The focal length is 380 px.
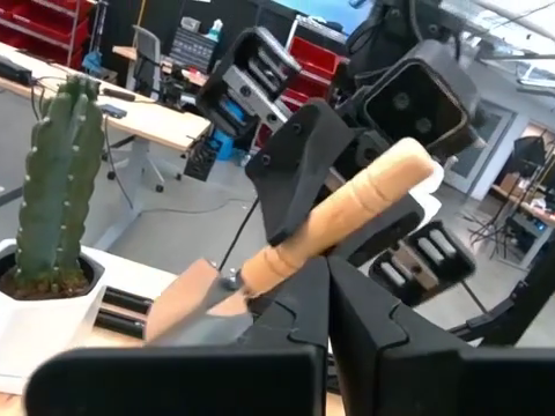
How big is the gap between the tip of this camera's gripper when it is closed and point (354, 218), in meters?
0.039

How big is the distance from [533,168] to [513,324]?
512.2cm

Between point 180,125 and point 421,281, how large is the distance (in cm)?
205.4

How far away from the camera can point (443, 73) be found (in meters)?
0.192

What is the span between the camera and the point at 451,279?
215 mm

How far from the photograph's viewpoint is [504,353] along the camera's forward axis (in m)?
0.035

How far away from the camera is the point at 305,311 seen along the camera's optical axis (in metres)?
0.071

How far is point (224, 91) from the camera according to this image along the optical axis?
8.71 inches

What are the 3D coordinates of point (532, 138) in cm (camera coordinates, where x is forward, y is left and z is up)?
(468.1, -330.7, 90.8)

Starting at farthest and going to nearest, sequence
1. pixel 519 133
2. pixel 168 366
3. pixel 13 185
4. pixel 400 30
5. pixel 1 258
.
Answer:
pixel 519 133 → pixel 13 185 → pixel 1 258 → pixel 400 30 → pixel 168 366

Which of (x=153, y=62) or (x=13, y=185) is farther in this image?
(x=153, y=62)

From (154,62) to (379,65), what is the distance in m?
2.928

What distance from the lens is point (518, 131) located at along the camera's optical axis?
495.9cm

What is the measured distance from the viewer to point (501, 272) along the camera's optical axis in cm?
428.1

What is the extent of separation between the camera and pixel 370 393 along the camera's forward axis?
64 mm

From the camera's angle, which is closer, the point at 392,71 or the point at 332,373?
the point at 392,71

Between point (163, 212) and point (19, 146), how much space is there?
1.265 metres

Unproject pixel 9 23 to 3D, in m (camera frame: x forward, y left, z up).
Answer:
(3.978, 2.770, 1.911)

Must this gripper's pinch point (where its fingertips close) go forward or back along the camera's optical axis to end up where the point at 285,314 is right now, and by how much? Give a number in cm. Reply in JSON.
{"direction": "back", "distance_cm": 3.9}

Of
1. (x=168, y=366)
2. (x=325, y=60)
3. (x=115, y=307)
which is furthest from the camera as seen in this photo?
(x=325, y=60)

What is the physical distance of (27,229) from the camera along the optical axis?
40.8 centimetres

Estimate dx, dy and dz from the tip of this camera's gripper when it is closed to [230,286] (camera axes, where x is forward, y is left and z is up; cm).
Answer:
(6.2, 3.6, -1.5)

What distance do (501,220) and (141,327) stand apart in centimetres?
542.2

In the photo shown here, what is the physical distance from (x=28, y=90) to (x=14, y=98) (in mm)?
2536

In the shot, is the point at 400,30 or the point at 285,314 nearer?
the point at 285,314

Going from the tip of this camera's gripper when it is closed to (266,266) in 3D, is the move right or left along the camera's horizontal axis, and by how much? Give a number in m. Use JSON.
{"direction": "left", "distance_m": 0.019}

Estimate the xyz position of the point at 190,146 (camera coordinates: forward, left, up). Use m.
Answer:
(1.895, 0.434, 0.309)
